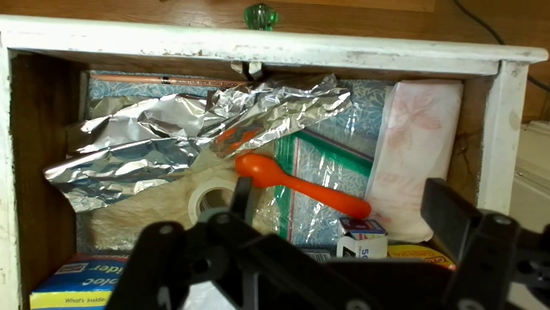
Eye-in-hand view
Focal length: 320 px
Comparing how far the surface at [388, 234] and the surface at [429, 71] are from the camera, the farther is the surface at [388, 234].
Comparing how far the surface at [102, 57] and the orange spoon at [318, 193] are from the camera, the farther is the orange spoon at [318, 193].
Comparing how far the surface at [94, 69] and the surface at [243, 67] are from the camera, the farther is the surface at [94, 69].
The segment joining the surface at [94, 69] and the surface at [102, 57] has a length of 6.2 cm.
